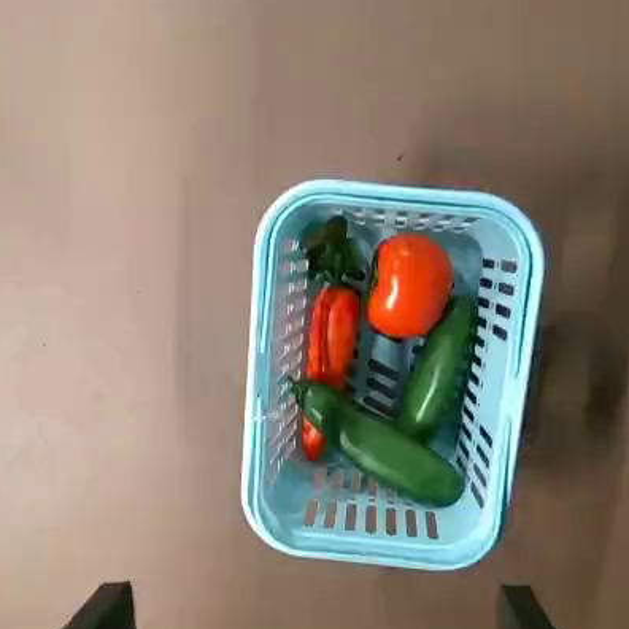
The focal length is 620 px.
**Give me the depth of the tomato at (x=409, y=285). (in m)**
0.494 m

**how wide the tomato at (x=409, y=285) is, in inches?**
2.7 in

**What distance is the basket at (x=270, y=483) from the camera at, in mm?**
496 mm

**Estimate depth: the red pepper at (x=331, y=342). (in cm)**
54.7 cm

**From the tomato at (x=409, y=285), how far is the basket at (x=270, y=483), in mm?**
194 mm

